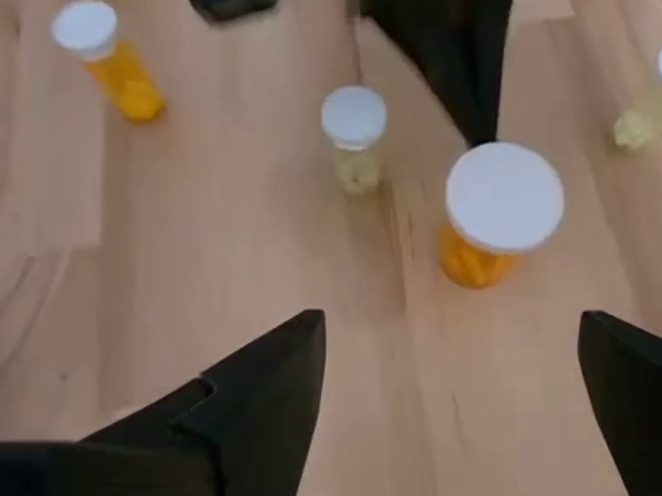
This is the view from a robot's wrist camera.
* **the white cap at 504,194 lateral side relative to the gripper:** right
* **the bottle at 83,23 forward offset from the jaw tips along the approach axis (centimeters):** 14.5
* **the white cap at 504,194 offset from the jaw tips along pointing direction (centimeters):** 9.4
* **left/right shift for the bottle at 83,23 (centimeters; count right as positive):** -14.9
